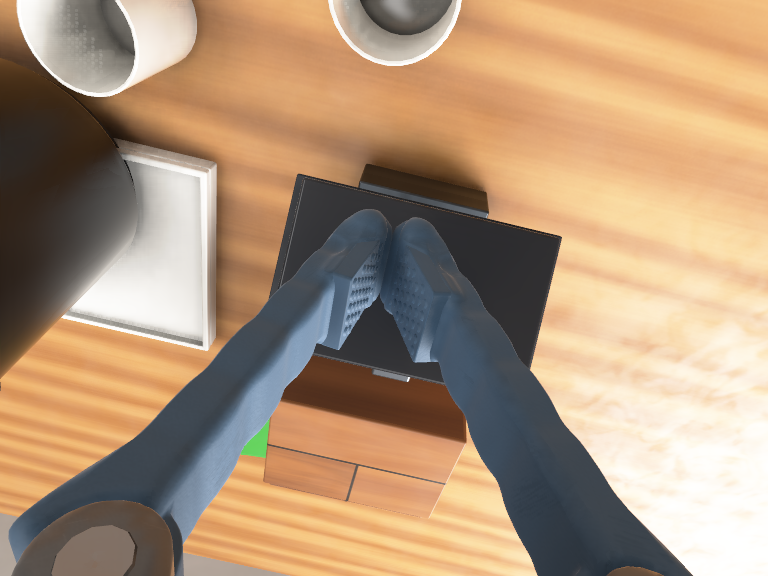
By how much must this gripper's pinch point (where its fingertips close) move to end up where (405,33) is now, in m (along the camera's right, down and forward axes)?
(0.014, -0.160, 0.167)

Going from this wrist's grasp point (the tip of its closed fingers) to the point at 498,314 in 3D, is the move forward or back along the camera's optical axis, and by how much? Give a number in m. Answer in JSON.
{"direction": "forward", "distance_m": 0.111}

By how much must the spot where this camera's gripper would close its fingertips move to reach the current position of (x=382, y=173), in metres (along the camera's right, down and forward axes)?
(-0.002, -0.077, 0.216)

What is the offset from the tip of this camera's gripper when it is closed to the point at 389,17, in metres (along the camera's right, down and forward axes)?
(0.003, -0.169, 0.162)

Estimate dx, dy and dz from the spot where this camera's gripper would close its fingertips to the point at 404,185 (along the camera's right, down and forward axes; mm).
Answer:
(15, -66, 207)

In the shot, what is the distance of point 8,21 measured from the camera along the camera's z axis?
37.1 centimetres

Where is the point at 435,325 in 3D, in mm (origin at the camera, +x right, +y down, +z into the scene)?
(14, 11, 142)

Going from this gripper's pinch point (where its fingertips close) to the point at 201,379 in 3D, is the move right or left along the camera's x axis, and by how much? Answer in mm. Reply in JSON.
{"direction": "left", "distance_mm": 35}

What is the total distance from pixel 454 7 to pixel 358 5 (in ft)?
0.264

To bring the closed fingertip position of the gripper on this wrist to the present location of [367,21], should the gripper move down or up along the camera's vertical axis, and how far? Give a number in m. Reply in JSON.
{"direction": "up", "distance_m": 0.161}

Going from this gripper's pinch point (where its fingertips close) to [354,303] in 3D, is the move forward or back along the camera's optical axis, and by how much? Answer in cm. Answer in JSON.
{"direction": "back", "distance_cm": 3.1}

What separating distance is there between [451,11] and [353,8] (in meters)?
0.062

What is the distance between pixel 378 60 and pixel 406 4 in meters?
0.082

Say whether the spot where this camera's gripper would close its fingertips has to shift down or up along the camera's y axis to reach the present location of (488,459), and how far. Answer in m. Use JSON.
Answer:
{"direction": "down", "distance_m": 0.051}

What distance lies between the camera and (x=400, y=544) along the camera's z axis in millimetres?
742

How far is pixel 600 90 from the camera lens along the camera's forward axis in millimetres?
353

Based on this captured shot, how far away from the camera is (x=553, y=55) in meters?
0.343

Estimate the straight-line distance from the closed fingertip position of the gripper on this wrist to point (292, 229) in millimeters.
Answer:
121

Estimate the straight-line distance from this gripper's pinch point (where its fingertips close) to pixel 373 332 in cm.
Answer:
11.6

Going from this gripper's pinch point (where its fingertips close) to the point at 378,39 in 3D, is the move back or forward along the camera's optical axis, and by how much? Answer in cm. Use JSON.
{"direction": "forward", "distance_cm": 13.9}
